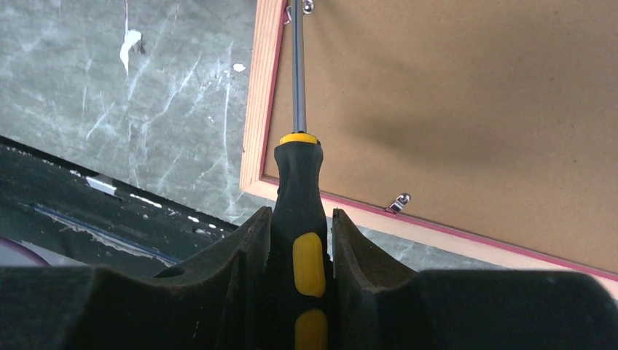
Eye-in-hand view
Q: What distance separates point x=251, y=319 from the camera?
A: 4.0 in
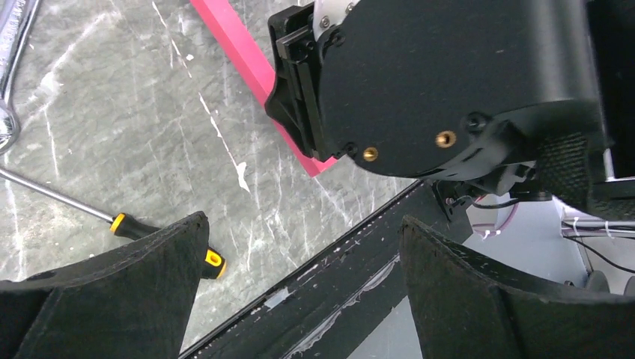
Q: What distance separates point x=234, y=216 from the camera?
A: 13.3 in
